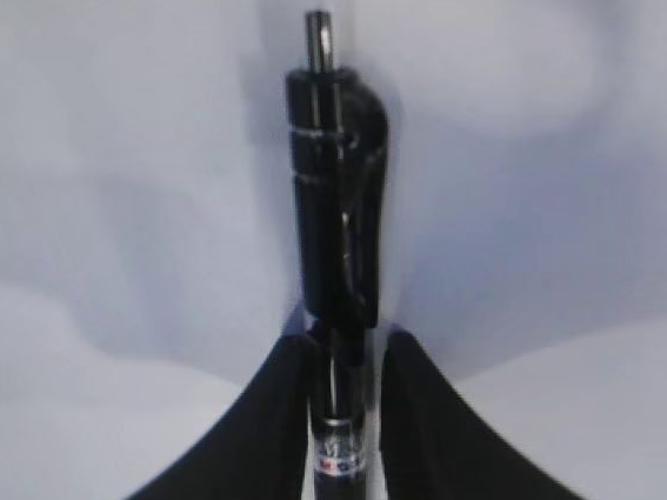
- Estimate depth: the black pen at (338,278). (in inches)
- 4.0in
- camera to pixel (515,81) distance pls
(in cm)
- 9.1cm
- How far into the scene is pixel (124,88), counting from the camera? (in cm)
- 9.7cm
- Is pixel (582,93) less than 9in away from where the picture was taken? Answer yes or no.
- yes
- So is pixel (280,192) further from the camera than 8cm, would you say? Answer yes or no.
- yes
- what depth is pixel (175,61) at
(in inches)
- 3.7in
